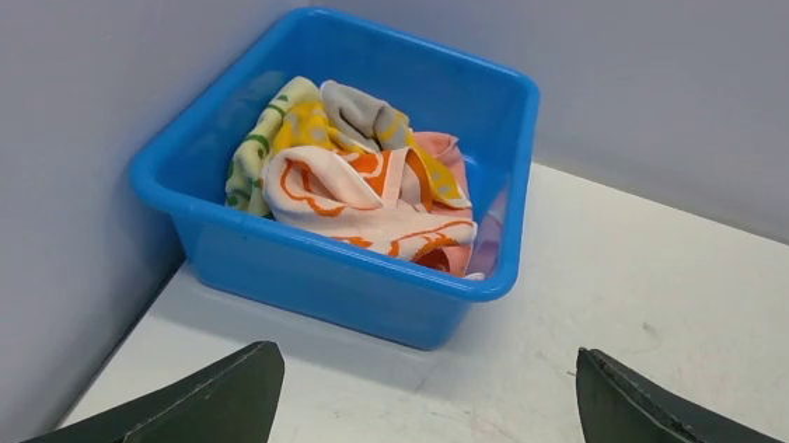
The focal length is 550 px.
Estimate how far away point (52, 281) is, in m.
0.40
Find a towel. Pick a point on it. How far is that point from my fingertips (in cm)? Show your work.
Where the fingertips would meet: at (427, 358), depth ≈ 14.9 cm
Towel: at (369, 201), depth ≈ 50.7 cm
Forward = object depth - fingertip depth = 50.7 - 14.9 = 35.8 cm
Right of the fingertips ≈ -6.5 cm
Down from the fingertips ≈ -10.3 cm
Total distance = √(forward² + right² + down²) = √(35.8² + (-6.5)² + (-10.3)²) = 37.8 cm
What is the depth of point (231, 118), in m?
0.54
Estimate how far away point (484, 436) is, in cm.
46.9
